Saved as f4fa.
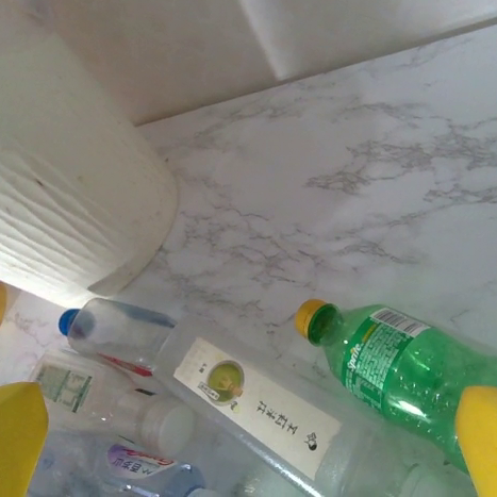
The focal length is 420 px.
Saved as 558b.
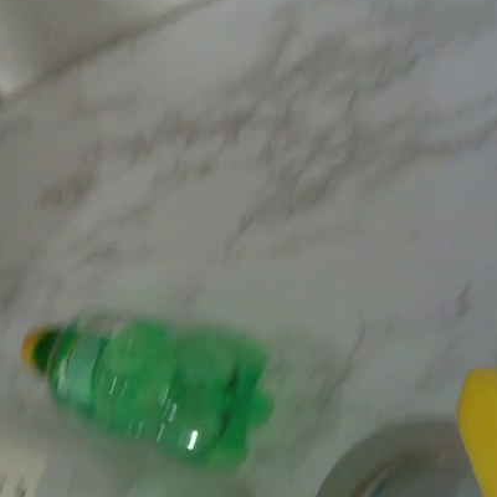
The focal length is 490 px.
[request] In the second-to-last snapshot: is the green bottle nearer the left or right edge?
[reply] right
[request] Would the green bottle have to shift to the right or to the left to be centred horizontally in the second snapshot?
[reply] right
